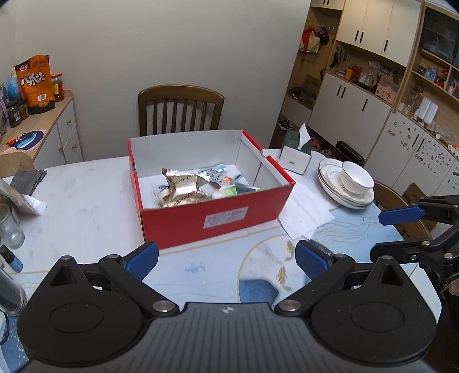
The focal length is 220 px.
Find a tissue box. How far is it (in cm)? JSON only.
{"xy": [294, 159], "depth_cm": 60.2}
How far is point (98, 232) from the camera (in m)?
0.350
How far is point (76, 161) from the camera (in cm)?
89.8
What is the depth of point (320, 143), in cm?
256.9
